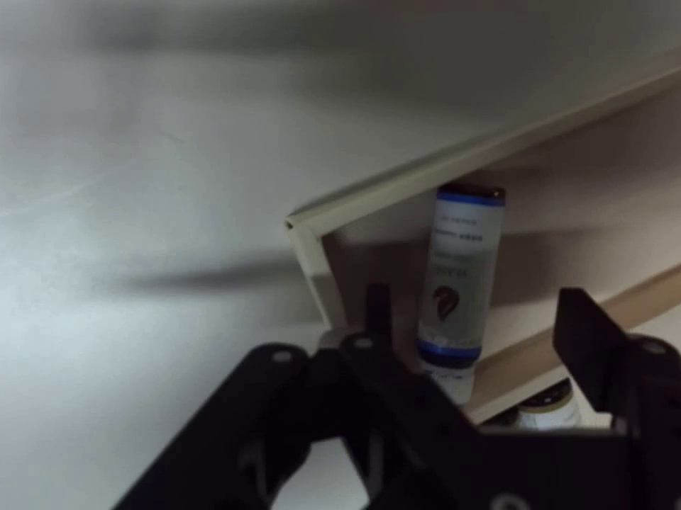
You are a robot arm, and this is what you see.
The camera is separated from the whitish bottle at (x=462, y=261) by 0.17 m.
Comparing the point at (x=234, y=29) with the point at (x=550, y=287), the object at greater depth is the point at (x=550, y=287).
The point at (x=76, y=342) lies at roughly 0.18 m from the camera.
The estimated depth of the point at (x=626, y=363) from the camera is 0.12 m.
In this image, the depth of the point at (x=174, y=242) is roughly 0.18 m.
